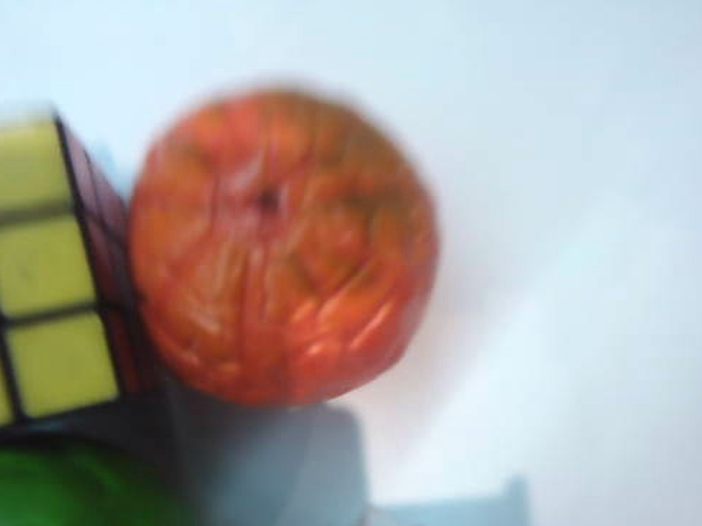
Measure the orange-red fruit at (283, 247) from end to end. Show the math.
Actual span ≈ 6.5 cm
Opposite edges: (283, 91), (283, 402)
Span in pixels = 402 - 91 = 311 px
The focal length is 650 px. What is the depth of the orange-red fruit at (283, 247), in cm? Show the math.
Depth = focal length · actual span / span in pixels = 650 · 6.5 / 311 = 13.6 cm
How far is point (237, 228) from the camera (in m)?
0.125
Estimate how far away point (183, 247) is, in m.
0.127
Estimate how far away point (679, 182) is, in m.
0.227
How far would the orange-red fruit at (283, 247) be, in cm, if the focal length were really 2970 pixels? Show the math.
Depth = focal length · actual span / span in pixels = 2970 · 6.5 / 311 = 62.1 cm
